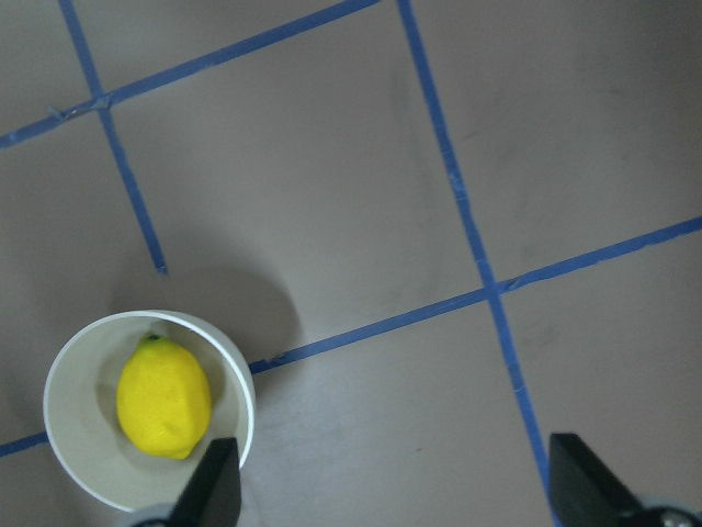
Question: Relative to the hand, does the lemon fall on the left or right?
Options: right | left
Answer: left

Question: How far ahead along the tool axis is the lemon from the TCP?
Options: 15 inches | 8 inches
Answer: 8 inches

